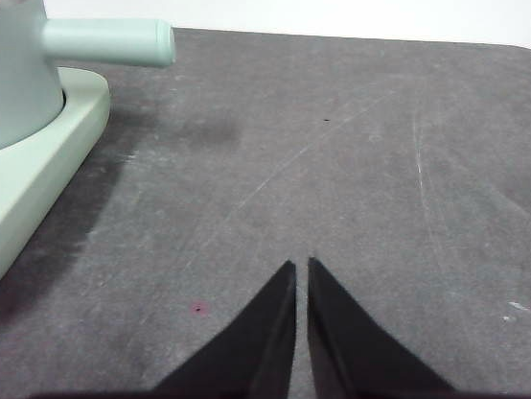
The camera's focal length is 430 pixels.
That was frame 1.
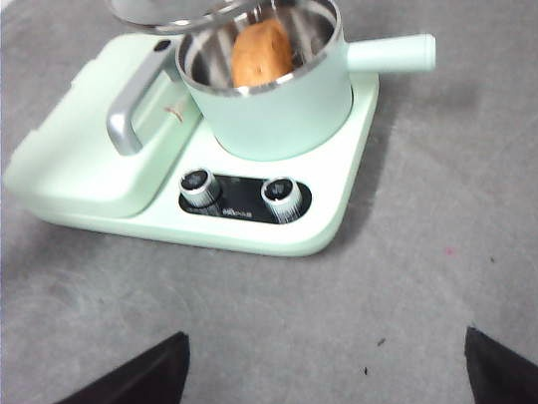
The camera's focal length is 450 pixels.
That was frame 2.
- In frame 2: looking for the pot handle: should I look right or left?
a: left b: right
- b
